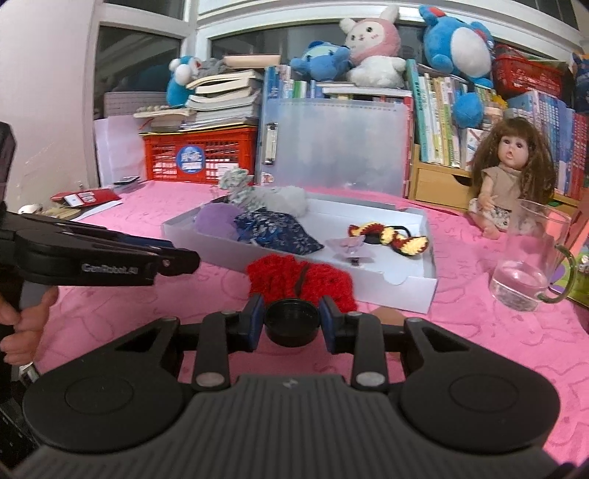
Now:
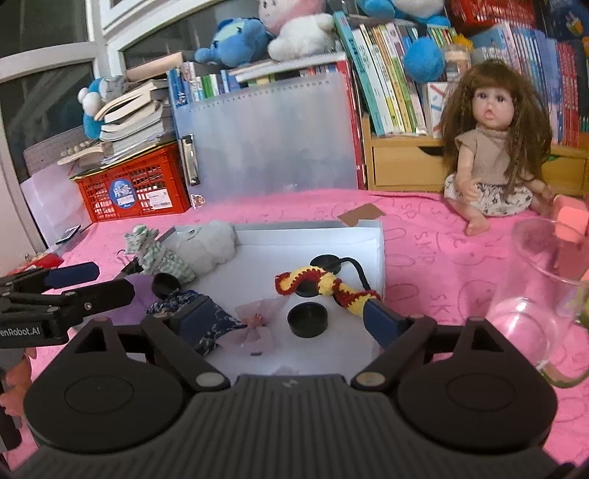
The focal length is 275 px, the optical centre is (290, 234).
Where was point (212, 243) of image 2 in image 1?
[293, 199]
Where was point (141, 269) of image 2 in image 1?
[231, 202]
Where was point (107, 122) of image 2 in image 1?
[197, 93]
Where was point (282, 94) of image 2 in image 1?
[356, 111]
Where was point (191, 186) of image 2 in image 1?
[264, 165]
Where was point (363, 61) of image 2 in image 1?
[422, 101]
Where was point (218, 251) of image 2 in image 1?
[296, 205]
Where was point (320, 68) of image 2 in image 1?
[390, 99]
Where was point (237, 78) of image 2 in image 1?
[324, 90]
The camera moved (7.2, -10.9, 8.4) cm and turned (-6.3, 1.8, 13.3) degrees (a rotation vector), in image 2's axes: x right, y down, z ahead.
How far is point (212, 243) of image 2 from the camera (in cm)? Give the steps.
Match in image 1: (293, 199)
Lens distortion: small
With the camera's turn undone = (293, 199) rotated by (6.3, -1.8, -13.3) degrees = (273, 169)
Disparity in y = 169 - 243 = -74 px
Pixels from centre = 169 - 234 = -65 px
Depth = (focal length × move down - pixels from centre × move ahead) / disparity = (275 × (-10.9) - (-65) × 8.4) / (-74) = (-2997.5 - (-546)) / (-74) = -2451.5 / (-74) = 33.1 cm
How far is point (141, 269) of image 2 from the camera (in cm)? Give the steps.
Match in image 1: (231, 202)
Lens distortion: too large to triangulate
Estimated depth ≈ 30.7 cm
